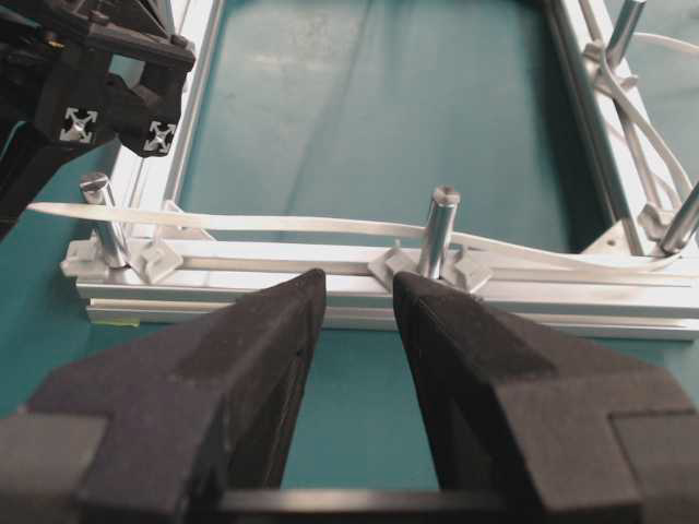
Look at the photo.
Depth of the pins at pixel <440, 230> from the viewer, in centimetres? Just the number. 30.6
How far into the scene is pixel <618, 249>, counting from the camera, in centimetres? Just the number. 35.8
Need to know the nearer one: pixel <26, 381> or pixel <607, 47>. pixel <26, 381>
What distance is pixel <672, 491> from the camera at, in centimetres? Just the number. 6.1
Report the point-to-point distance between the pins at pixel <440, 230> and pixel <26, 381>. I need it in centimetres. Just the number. 20.2
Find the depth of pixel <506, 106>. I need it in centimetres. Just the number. 46.2
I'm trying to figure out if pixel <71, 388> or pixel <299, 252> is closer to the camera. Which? pixel <71, 388>
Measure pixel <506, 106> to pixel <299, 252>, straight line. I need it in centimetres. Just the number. 20.2
